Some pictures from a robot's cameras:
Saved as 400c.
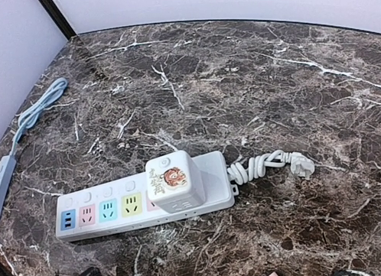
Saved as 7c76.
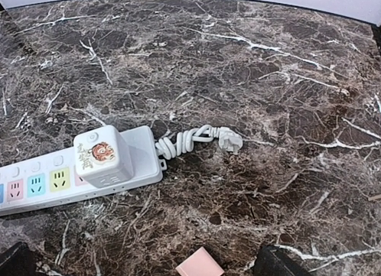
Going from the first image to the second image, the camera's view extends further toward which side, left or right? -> right
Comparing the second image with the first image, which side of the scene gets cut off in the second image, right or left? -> left
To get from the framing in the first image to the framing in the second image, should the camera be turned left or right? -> right
